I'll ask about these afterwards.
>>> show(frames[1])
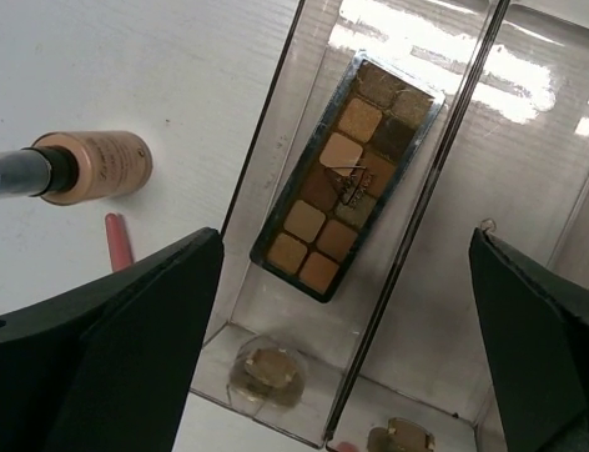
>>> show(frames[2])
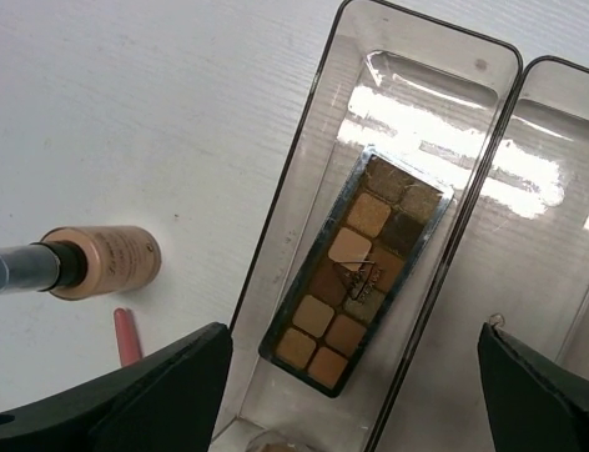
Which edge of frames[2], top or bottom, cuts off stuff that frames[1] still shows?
bottom
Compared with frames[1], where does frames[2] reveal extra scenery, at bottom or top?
top
